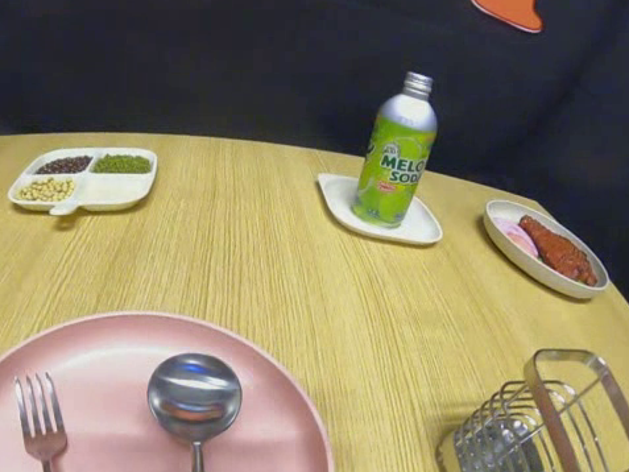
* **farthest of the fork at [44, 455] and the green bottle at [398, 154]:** The green bottle
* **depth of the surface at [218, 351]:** 24.4 cm
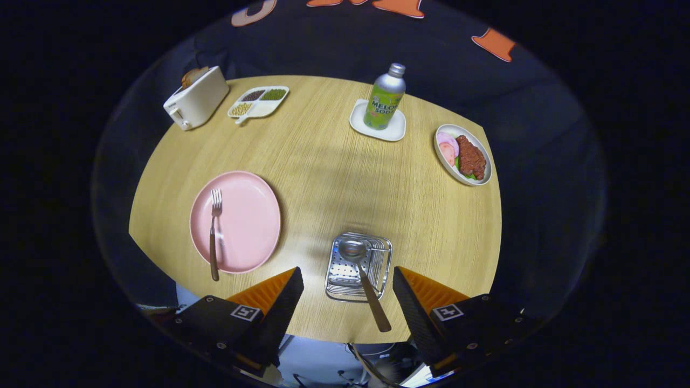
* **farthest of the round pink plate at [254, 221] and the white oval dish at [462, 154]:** The white oval dish
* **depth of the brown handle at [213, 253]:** 22.1 cm
